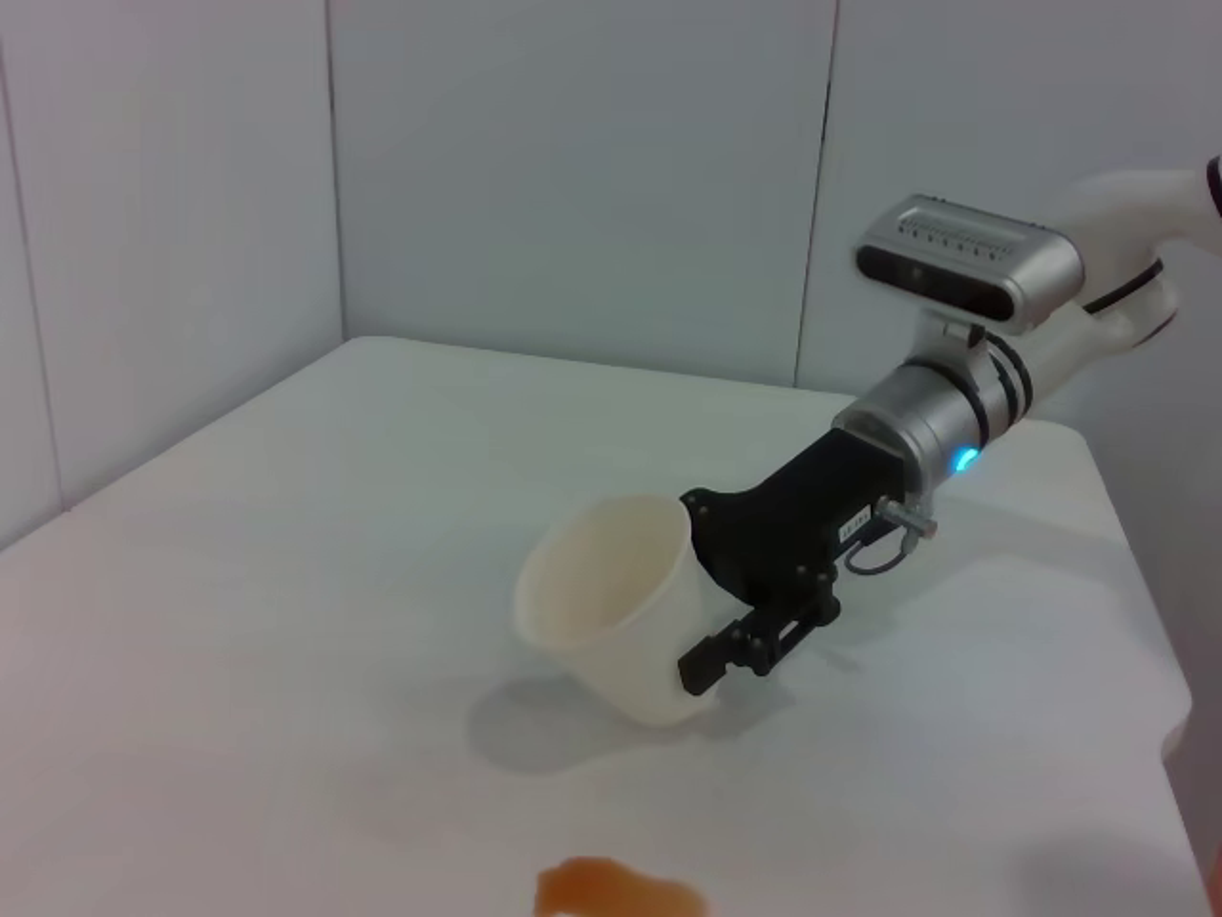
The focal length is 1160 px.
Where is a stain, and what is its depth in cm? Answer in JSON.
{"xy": [587, 887], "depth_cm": 40.8}
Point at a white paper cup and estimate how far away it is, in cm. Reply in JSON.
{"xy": [608, 602], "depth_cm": 50.0}
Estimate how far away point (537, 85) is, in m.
0.871
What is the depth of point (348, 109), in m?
0.910
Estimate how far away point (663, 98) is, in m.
0.855
